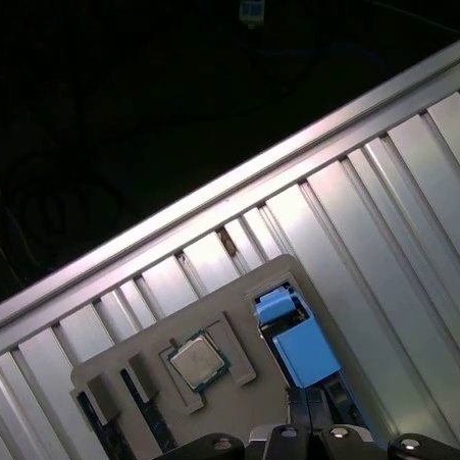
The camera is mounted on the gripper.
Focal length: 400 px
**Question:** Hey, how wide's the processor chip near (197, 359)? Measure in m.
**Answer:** 0.035 m

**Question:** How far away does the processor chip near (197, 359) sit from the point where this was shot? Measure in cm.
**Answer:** 31.4 cm

